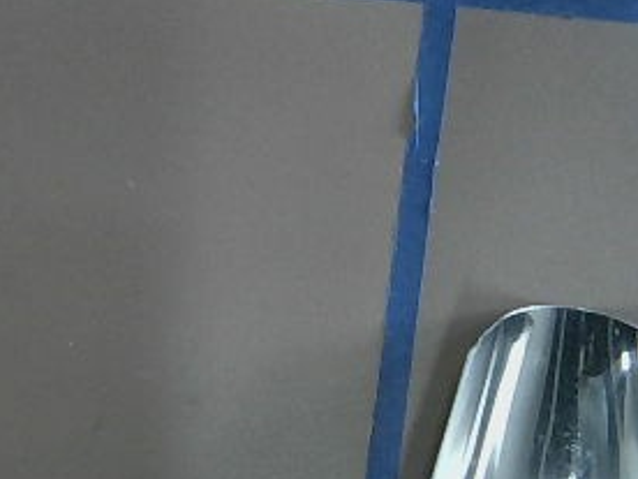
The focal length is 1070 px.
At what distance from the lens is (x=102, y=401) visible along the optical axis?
342 millimetres

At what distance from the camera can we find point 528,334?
13.27 inches

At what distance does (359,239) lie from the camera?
0.341 m

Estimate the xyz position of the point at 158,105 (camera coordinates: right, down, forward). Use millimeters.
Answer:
(-51, -42, 334)

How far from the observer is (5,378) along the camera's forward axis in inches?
13.38

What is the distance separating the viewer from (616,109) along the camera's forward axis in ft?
1.116

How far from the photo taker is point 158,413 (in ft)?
1.125

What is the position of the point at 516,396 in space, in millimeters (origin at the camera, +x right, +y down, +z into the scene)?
(59, 48, 335)

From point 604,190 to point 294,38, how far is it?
10.7 cm

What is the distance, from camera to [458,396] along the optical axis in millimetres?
337

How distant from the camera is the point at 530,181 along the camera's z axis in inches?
13.43

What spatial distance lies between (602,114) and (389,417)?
0.115m

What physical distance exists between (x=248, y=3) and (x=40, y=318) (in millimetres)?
120

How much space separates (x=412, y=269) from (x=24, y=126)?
0.431 ft

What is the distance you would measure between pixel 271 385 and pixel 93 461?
0.063 metres

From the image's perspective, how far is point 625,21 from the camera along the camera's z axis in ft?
1.109

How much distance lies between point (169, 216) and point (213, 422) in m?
0.068

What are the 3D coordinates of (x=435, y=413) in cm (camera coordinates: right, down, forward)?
(3.6, 5.5, 34.7)
